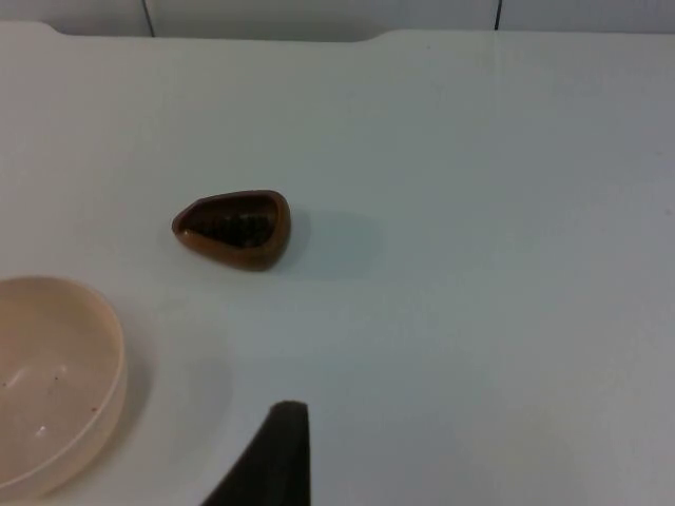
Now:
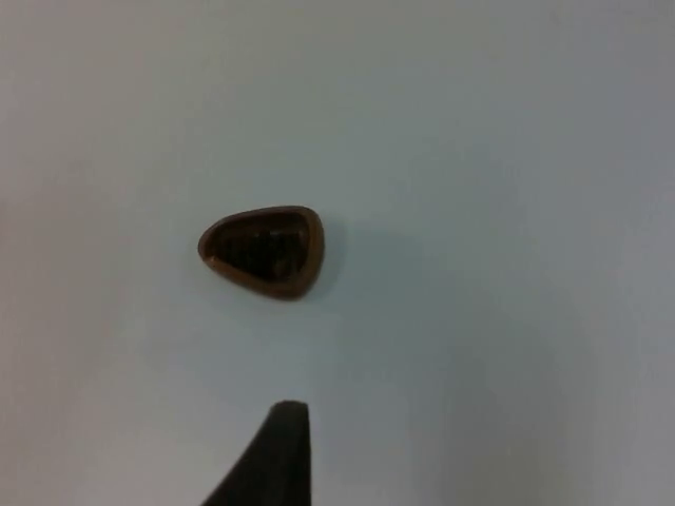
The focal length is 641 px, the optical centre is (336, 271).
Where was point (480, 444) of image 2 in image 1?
[439, 383]
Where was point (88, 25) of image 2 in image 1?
[78, 68]
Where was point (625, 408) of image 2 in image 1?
[571, 350]
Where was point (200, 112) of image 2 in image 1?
[179, 130]
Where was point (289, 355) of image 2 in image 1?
[257, 316]
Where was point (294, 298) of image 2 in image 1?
[265, 268]
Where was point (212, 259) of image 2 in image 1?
[186, 233]
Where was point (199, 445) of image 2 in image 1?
[168, 393]
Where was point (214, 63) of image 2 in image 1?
[192, 95]
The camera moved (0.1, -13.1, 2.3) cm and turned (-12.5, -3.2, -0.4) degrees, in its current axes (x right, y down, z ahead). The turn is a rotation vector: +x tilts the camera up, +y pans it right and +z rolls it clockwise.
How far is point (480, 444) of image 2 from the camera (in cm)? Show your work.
Same point in image 1: (439, 383)
Lens distortion: small
Corrected for the turn = (439, 383) rotated by (12.5, 3.2, 0.4) degrees = (474, 243)
Shift in y = 243 - 444 = -201 px
Pixels from centre = 243 - 271 = -28 px
Depth = (focal length * move down - pixels from centre * move ahead) / shift = (641 * (-13.1) - (-28) * 2.3) / (-201) = (-8397.1 - (-64.4)) / (-201) = -8332.7 / (-201) = 41.5 cm
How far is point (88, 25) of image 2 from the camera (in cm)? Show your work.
Same point in image 1: (78, 68)
Lens distortion: small
Corrected for the turn = (78, 68) rotated by (12.5, 3.2, 0.4) degrees = (97, -95)
Shift in y = -95 - 25 = -120 px
Pixels from centre = -95 - 271 = -366 px
Depth = (focal length * move down - pixels from centre * move ahead) / shift = (641 * (-13.1) - (-366) * 2.3) / (-120) = (-8397.1 - (-841.8)) / (-120) = -7555.3 / (-120) = 63.0 cm
